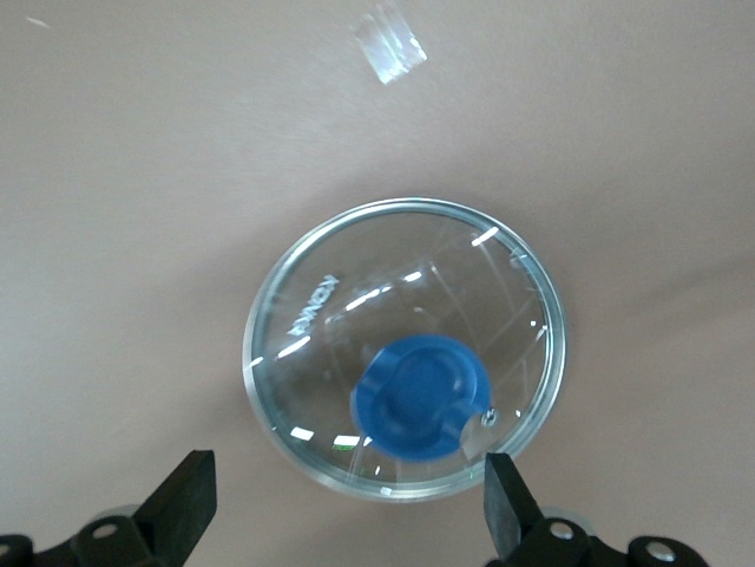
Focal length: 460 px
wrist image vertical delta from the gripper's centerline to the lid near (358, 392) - up 1.1 centimetres
